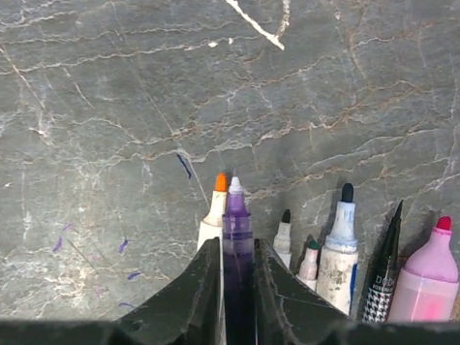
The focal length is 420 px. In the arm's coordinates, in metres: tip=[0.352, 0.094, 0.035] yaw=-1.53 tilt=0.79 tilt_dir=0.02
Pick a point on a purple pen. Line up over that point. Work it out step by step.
Purple pen: pixel (237, 213)
Spot straight below the gripper: (237, 247)
Gap right in the image ≈ 0.000 m
Gap up in the image ≈ 0.013 m
Image right, in the arm's axes = (cos(yaw), sin(yaw)) = (cos(-1.53), sin(-1.53)) = (0.041, -0.999)
Image up, in the arm's axes = (-sin(yaw), cos(yaw)) = (0.999, 0.041)
Move = gap right × image right + gap up × image up = 0.000 × (0.041, -0.999) + 0.013 × (0.999, 0.041) = (0.013, 0.001) m
Target = tip + move = (0.352, 0.094) + (0.013, 0.001) = (0.365, 0.095) m
Distance to move = √(0.013² + 0.001²) = 0.013 m
Already lined up (within 0.02 m)? 0.013 < 0.02, so yes
